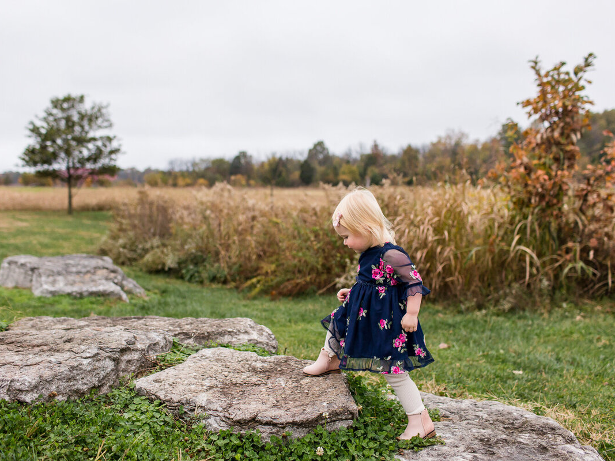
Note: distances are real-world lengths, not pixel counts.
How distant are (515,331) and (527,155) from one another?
2.65 meters

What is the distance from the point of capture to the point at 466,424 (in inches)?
108

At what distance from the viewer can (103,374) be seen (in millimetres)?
2599

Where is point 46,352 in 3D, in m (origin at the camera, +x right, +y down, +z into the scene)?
(-1.56, 0.73, 2.66)

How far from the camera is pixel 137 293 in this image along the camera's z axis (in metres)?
6.96

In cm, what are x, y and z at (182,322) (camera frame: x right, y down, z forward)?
(-107, 79, 385)

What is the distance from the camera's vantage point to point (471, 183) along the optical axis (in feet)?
26.6

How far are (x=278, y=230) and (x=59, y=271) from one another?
147 inches

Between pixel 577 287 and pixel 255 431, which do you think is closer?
pixel 255 431

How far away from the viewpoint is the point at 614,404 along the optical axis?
11.6 feet

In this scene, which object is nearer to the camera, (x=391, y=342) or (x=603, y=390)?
(x=391, y=342)

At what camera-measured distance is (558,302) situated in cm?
614

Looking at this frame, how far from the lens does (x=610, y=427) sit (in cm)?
312

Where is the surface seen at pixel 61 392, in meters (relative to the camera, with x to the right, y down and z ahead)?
(-1.33, 0.88, 2.41)

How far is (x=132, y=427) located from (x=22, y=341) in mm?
1111

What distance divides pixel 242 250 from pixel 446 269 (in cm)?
386

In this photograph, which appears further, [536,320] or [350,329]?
[536,320]

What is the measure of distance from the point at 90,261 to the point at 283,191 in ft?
15.5

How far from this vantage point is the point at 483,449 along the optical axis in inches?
95.8

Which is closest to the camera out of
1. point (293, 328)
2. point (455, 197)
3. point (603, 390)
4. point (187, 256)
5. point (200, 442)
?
point (200, 442)

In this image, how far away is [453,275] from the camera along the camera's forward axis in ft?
20.9

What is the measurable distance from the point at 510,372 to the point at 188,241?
22.2ft

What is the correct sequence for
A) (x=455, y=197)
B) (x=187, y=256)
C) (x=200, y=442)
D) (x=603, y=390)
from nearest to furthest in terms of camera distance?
(x=200, y=442) → (x=603, y=390) → (x=455, y=197) → (x=187, y=256)
